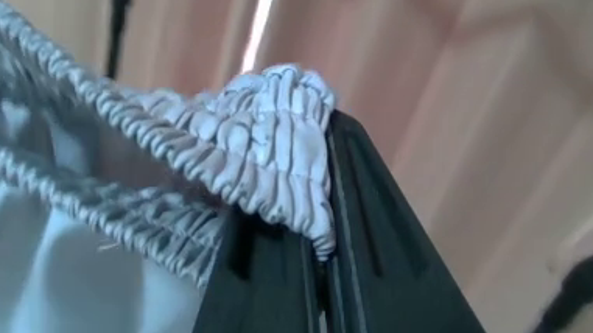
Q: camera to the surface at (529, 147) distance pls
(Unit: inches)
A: Looks like 27.0 in.
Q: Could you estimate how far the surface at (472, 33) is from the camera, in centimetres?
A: It's roughly 66.4 cm from the lens.
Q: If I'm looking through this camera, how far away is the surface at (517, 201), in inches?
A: Roughly 28.6 in from the viewpoint.
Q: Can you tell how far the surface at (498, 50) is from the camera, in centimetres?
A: Looks like 67.9 cm.
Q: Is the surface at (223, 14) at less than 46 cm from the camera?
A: no
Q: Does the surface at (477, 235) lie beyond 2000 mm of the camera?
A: no
